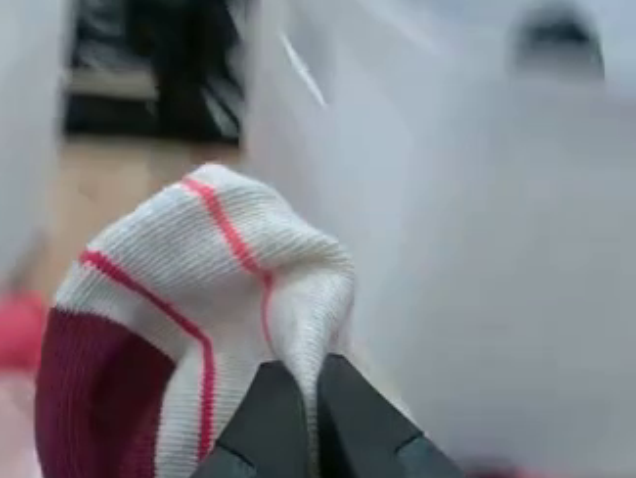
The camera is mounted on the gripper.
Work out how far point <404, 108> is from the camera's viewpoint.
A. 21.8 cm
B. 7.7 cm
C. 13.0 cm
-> A
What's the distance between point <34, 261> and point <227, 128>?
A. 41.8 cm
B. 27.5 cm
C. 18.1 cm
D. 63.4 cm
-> B
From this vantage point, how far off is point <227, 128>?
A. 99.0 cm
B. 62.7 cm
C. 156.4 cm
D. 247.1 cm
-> B
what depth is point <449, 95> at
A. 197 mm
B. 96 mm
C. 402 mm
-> A
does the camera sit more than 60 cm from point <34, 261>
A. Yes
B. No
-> B
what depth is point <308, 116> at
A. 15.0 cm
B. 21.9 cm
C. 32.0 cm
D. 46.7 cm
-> C
